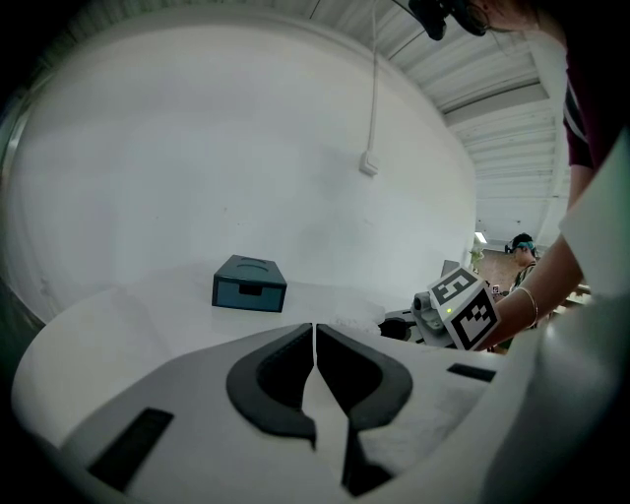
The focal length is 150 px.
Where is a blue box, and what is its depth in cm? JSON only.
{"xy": [246, 283], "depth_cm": 28.3}
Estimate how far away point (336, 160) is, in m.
0.566
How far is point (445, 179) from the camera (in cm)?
92.9
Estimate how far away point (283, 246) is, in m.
0.539
